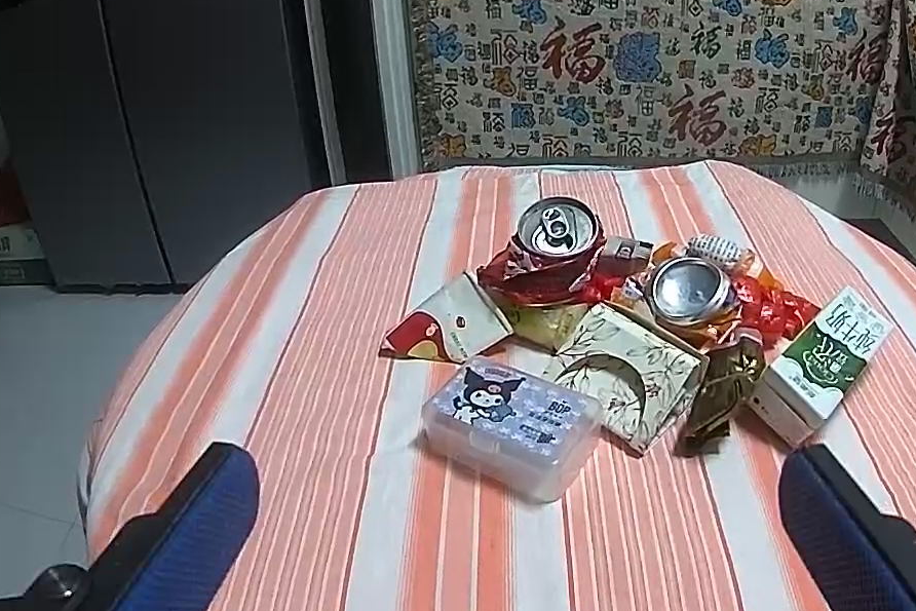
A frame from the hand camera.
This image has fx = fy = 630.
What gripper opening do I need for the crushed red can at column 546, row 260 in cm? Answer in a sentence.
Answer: Width-wise, the crushed red can at column 546, row 260 comes in at 8.3cm.
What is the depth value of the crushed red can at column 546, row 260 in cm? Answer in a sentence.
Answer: Relative to the camera, the crushed red can at column 546, row 260 sits at a depth of 42.3cm.
